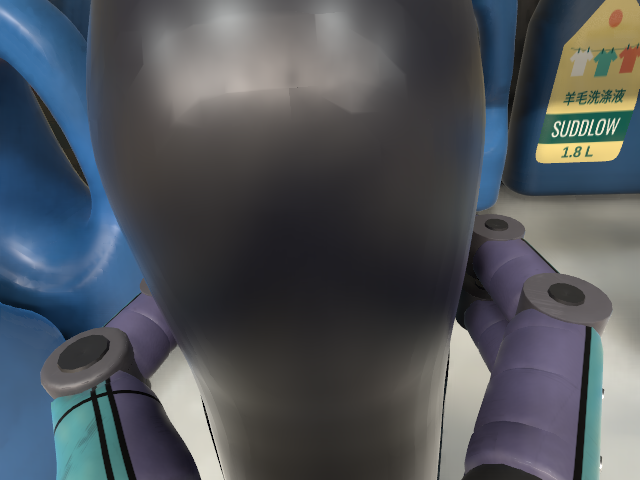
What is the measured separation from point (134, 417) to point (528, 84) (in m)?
0.48

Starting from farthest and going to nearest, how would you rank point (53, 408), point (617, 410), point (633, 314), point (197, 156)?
point (633, 314) → point (617, 410) → point (53, 408) → point (197, 156)

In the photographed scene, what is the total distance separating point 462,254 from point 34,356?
21.7cm

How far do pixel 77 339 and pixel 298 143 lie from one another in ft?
0.19

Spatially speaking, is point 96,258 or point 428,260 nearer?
point 428,260

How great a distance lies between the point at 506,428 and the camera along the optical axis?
0.128 feet

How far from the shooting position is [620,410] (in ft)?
0.71

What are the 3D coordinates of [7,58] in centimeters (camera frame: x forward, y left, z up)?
(19.4, 16.7, 9.7)

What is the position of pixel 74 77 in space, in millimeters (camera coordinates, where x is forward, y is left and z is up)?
(201, 136, 90)

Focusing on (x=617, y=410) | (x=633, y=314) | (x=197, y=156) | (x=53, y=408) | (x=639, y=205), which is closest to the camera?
(x=197, y=156)

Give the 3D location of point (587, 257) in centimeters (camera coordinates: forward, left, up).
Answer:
(34.4, -25.3, -1.7)

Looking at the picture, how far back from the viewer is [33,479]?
18.0 centimetres

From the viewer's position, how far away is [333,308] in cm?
4.2

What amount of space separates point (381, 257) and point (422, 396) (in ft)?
0.12

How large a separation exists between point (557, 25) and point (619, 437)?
0.37 meters

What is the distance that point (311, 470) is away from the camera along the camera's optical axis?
0.217 ft

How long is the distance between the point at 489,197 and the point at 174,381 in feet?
1.22

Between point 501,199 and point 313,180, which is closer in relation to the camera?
point 313,180

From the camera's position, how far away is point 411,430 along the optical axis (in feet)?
0.22

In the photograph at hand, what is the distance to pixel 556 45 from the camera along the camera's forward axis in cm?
36.8

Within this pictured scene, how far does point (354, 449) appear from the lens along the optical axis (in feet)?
0.21

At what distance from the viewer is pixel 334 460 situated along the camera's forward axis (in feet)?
0.21

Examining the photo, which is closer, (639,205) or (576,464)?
(576,464)
